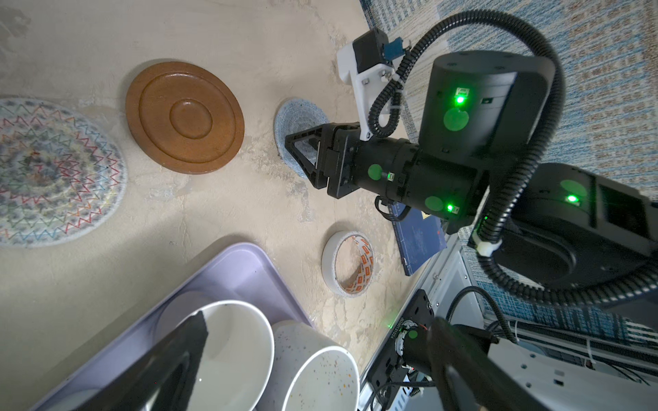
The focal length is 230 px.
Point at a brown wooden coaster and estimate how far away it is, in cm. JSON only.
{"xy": [183, 113], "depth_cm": 24.1}
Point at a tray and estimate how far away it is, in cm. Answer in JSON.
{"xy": [241, 274], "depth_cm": 26.2}
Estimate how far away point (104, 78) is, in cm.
21.0
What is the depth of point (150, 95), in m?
0.223
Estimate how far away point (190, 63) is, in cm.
24.4
